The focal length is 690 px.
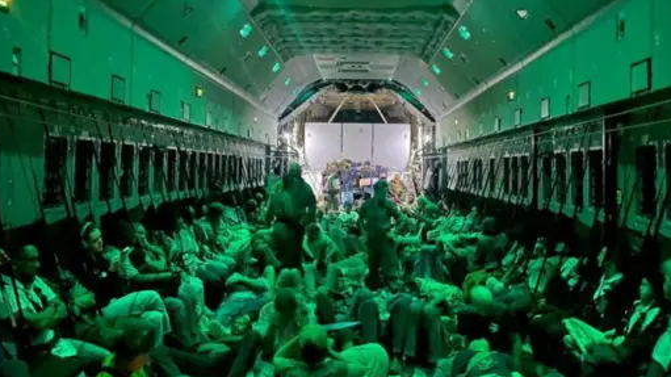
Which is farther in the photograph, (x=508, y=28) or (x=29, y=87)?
(x=508, y=28)

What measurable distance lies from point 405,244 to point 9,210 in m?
6.05

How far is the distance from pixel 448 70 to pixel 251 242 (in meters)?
9.30

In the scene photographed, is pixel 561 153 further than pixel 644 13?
Yes

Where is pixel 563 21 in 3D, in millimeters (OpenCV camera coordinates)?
(2742, -2000, 8294)

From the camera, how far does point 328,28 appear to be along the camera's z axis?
14.4m

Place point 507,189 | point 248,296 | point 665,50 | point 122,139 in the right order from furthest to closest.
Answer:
point 507,189 → point 122,139 → point 248,296 → point 665,50

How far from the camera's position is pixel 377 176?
2844 cm

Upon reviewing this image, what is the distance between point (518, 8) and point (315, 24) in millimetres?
5518

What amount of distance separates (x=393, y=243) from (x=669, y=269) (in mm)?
5330

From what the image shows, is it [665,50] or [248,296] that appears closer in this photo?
[665,50]

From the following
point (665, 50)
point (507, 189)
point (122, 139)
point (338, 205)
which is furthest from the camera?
point (338, 205)

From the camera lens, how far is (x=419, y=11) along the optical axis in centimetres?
1246

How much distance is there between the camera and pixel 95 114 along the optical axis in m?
8.02

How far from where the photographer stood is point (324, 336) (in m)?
3.76

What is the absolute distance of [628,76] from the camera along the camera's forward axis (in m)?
6.32

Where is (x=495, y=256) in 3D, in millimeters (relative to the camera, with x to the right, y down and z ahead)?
(2007, 856, 8612)

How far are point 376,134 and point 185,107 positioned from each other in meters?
19.8

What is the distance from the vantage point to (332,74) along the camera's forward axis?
23314 millimetres

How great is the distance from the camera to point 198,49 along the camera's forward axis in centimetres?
1168

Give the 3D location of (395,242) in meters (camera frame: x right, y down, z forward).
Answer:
(0.80, 0.71, 9.11)

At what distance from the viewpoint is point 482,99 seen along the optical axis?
597 inches

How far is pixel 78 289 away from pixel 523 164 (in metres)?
8.23
